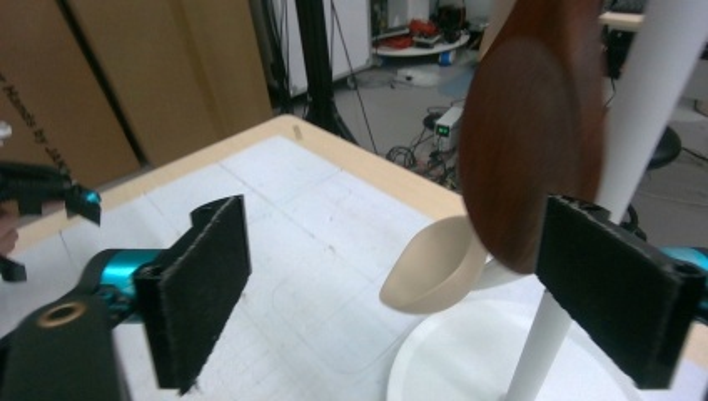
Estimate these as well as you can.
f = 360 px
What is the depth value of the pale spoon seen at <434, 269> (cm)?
26.0 cm
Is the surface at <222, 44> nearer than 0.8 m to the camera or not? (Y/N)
N
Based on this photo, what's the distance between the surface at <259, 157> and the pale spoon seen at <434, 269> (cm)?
47.1 cm
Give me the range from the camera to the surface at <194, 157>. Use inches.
27.7 in
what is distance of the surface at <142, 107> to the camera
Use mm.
1722 mm
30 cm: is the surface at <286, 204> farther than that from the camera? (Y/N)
Y
